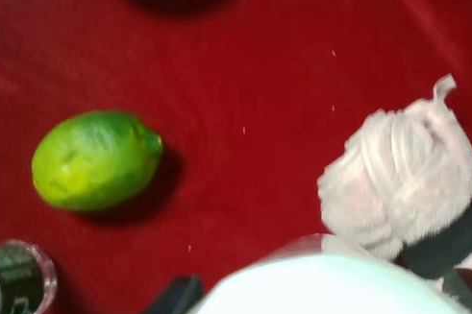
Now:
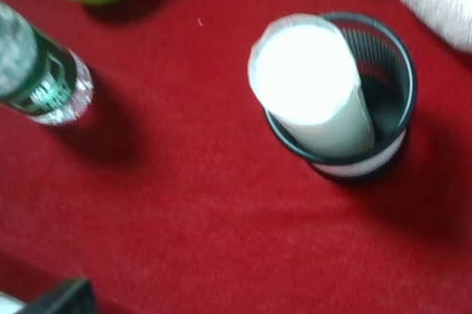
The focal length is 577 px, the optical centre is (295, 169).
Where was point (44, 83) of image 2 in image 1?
out of view
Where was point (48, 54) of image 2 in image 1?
[15, 298]
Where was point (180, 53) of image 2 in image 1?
[161, 276]
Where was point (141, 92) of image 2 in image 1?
[110, 308]
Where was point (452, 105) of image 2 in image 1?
out of view
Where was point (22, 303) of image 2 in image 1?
out of view
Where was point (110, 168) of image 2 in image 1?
out of view
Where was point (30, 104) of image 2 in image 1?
out of view
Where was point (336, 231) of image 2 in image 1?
out of view
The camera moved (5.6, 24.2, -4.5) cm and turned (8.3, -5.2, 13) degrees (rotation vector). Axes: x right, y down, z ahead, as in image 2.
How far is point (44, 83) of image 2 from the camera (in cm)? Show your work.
In image 1: out of view, so can't triangulate
Depth by eye ≈ 39.9 cm
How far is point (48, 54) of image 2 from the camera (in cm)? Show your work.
In image 1: (15, 298)
Lens distortion: small
With the camera's turn undone = (15, 298) rotated by (-8.3, 5.2, -13) degrees = (110, 438)
Disparity in y = 438 − 54 = 384 px
Pixels from centre = 438 − 169 = 269 px
Depth = (focal length × move down − pixels from centre × move ahead) ÷ disparity = (577 × 24.2 − 269 × (-4.5)) ÷ 384 = (13963.4 − (-1210.5)) ÷ 384 = 15173.9 ÷ 384 = 39.5 cm
